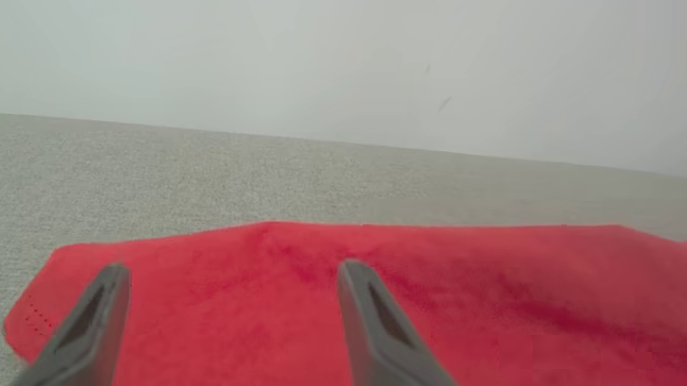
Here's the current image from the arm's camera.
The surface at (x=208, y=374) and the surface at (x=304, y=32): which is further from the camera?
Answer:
the surface at (x=304, y=32)
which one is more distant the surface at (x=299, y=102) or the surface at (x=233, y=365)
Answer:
the surface at (x=299, y=102)
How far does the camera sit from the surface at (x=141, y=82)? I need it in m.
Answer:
0.584 m
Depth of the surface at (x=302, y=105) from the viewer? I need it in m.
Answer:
0.634 m
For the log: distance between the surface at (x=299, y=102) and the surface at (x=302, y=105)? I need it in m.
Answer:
0.005 m
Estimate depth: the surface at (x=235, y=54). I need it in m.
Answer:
0.595 m
